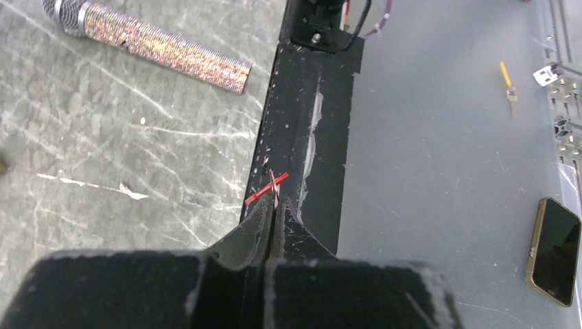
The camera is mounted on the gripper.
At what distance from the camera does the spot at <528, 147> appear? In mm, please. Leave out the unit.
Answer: 490
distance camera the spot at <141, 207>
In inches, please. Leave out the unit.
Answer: 12.5
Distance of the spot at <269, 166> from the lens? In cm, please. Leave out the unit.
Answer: 36.5
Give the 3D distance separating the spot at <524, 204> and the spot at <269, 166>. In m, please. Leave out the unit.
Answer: 0.402
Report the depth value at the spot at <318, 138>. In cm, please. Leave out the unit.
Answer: 38.9
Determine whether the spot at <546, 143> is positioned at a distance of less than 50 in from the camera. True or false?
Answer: True.
